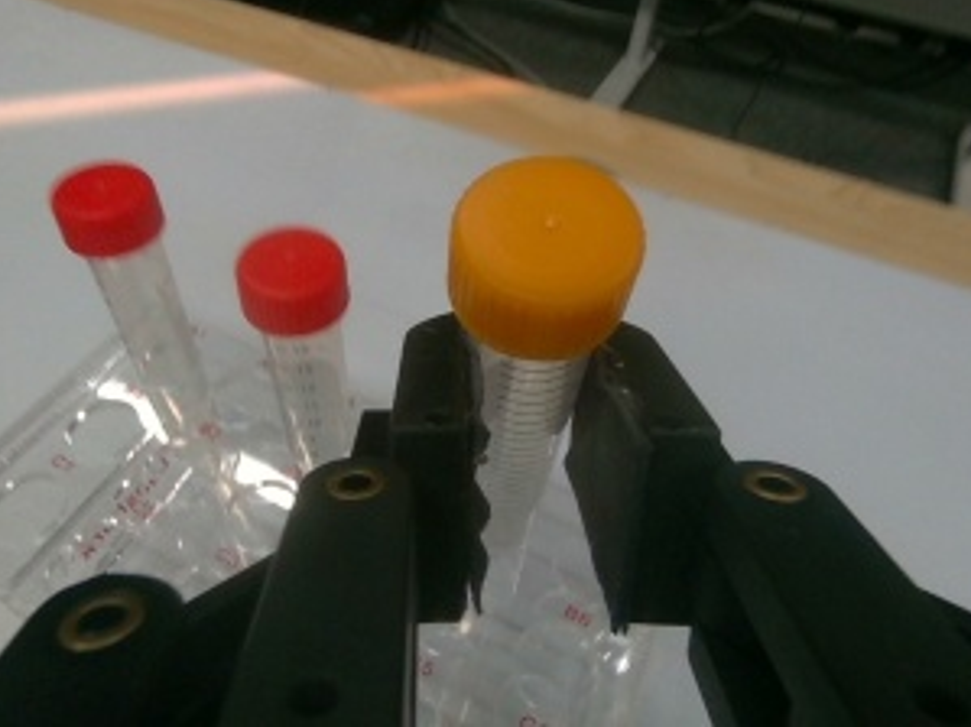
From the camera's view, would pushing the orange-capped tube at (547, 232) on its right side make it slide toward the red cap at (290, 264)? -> yes
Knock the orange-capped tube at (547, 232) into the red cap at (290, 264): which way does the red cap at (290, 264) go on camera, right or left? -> left
